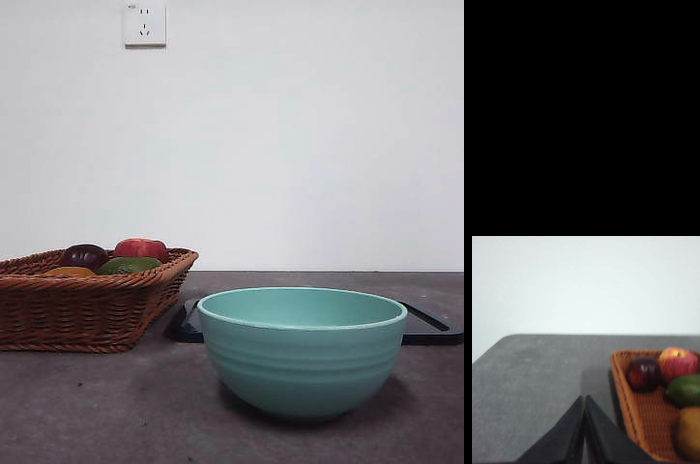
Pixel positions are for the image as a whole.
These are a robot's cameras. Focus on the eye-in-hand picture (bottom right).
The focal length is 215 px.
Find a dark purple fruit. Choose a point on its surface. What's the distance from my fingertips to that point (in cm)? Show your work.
Where the fingertips would meet: pixel (586, 402), depth: about 12.3 cm
Dark purple fruit: pixel (643, 373), depth: about 38.2 cm
Forward = object depth - fingertip depth = 38.2 - 12.3 = 25.9 cm
Right of the fingertips: about 10.1 cm
Down from the fingertips: about 1.1 cm
Total distance = sqrt(forward^2 + right^2 + down^2) = sqrt(25.9^2 + 10.1^2 + 1.1^2) = 27.8 cm
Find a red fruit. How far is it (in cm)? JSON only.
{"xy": [678, 362], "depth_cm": 38.6}
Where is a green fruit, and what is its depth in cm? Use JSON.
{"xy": [693, 389], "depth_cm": 33.9}
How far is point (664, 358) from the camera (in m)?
0.406
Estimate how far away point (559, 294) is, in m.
0.701
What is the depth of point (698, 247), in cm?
65.2
